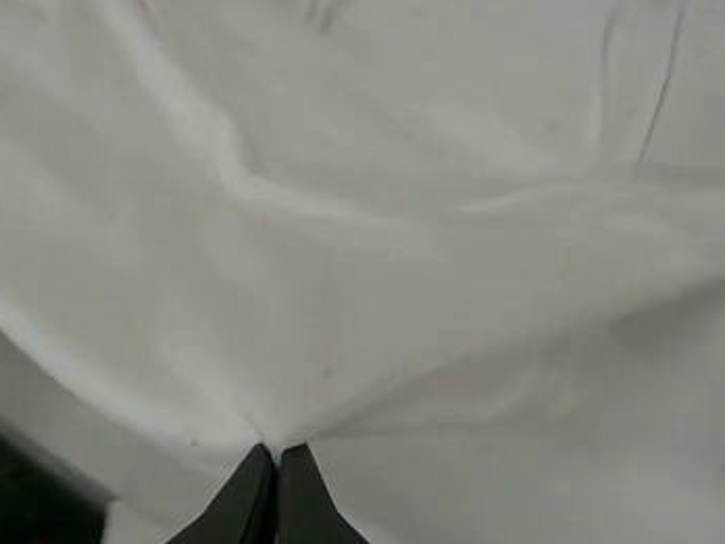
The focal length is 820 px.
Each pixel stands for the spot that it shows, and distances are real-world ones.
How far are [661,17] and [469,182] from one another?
84 millimetres

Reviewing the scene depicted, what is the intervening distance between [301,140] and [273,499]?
259 mm

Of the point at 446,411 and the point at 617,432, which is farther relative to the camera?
the point at 446,411

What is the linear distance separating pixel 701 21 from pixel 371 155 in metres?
0.13

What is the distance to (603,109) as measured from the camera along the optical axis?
0.964 feet

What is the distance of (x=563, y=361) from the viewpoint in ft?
0.93

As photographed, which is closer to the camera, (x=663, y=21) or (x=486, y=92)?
(x=663, y=21)

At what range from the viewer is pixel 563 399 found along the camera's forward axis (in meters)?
0.28

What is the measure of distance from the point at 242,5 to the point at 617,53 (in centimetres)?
22.0

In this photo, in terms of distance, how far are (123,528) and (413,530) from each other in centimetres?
19.3

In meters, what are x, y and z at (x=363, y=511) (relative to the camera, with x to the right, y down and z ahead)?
(0.000, 0.098, 0.329)

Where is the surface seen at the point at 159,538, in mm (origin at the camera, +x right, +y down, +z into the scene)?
(-106, 138, 409)

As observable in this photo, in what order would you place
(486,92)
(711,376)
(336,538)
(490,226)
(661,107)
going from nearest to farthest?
(336,538) < (711,376) < (661,107) < (490,226) < (486,92)

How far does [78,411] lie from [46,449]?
0.142 feet

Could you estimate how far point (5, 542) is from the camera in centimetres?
46.4

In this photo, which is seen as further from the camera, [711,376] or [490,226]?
[490,226]

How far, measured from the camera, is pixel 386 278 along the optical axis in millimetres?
307

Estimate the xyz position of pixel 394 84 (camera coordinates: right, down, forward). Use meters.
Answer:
(0.013, -0.079, 0.359)

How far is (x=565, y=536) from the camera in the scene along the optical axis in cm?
27.1

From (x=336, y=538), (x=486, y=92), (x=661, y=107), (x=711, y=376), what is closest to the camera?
(x=336, y=538)

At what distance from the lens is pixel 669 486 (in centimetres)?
25.2

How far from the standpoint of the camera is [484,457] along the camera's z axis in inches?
11.71

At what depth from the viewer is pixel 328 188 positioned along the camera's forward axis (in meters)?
0.33
